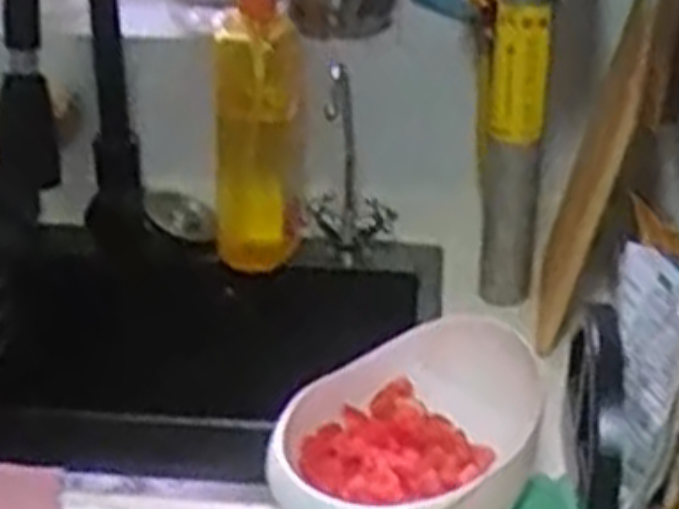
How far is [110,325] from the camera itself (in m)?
1.273

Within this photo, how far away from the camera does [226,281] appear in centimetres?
129.1

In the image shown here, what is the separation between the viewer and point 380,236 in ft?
4.356

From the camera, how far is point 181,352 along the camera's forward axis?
4.225ft

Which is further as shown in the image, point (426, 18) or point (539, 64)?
point (426, 18)

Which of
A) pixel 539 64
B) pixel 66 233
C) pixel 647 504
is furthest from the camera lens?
pixel 66 233

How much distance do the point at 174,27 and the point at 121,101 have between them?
0.097 m

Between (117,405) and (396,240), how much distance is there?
0.318m

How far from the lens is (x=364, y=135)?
1297 mm

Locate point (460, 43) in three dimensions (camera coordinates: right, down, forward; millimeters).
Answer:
(116, -202, 1295)

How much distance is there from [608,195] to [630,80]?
0.094 meters

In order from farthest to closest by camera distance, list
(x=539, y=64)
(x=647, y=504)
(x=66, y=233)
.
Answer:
1. (x=66, y=233)
2. (x=539, y=64)
3. (x=647, y=504)

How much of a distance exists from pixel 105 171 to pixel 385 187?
274 mm

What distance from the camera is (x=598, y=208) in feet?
3.640

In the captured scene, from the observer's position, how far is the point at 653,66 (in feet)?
3.356

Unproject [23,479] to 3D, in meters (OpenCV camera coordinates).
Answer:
(-0.233, 0.166, 0.976)

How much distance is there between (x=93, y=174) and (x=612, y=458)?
25.15 inches

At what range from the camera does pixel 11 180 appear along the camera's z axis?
3.859 feet

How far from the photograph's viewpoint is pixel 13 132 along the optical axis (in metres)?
1.089

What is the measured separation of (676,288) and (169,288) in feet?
1.856

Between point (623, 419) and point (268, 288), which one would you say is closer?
point (623, 419)

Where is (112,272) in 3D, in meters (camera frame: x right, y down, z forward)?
(-0.219, 0.017, 1.290)

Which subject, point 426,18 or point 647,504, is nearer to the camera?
point 647,504
